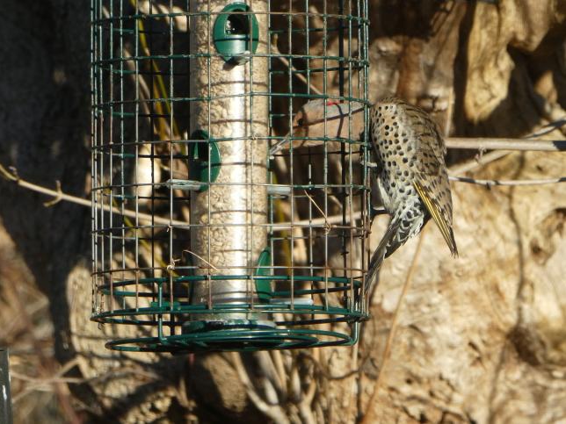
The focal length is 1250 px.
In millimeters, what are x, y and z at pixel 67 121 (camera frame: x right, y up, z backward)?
(-1353, 568, -7843)

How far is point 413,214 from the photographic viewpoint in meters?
6.39

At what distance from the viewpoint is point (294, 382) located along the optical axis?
698cm

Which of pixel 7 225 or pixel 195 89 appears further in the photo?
pixel 7 225

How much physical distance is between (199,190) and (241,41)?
0.70 m

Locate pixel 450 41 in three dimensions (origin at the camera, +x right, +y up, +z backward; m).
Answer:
(0.91, 0.93, -6.82)

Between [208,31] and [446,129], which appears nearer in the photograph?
[208,31]

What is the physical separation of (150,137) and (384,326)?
1.65 m

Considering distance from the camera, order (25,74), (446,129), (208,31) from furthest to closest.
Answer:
1. (25,74)
2. (446,129)
3. (208,31)

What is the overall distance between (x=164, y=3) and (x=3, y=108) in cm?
172

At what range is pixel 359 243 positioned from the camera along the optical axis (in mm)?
7027

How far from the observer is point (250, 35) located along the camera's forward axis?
5.50 m

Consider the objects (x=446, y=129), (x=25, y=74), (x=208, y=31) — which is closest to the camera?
(x=208, y=31)

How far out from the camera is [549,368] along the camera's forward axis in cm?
710

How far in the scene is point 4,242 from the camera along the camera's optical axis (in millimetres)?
8117

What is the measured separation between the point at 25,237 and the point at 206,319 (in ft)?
9.64

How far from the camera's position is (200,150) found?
18.5 feet

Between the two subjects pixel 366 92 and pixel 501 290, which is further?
pixel 501 290

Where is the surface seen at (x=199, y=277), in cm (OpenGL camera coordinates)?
(-35, -28, -525)

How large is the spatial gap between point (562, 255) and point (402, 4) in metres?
1.80

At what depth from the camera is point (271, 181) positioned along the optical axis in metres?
5.87

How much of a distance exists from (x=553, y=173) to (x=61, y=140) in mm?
3018

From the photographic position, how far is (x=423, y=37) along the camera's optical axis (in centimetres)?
673
